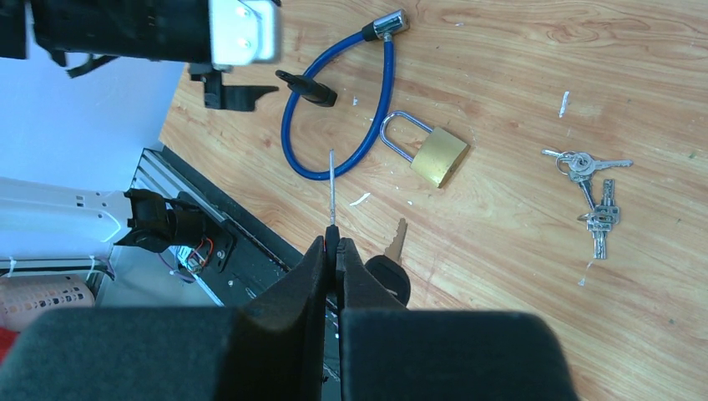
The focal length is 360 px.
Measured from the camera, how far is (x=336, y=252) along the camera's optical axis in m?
0.12

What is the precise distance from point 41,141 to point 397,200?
2.293 feet

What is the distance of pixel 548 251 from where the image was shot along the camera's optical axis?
1.119 feet

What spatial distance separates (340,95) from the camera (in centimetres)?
51.3

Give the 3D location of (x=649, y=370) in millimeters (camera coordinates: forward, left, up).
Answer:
(291, -244, -140)

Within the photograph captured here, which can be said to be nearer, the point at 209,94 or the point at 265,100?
the point at 209,94

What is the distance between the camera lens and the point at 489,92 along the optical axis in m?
0.39

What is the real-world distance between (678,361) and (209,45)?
17.90 inches

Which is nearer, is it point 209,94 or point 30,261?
point 209,94

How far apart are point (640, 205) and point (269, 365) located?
0.37 metres

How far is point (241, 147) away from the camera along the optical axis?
624 millimetres

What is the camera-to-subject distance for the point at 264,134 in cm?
59.5

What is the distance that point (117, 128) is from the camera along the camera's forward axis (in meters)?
0.76

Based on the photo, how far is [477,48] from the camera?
1.334 feet

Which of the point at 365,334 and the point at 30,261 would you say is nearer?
the point at 365,334

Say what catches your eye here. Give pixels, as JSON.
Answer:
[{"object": "key", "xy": [331, 184]}]

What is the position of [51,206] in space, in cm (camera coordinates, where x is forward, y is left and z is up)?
(43.8, 36.9, -1.0)

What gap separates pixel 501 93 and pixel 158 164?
27.87 inches
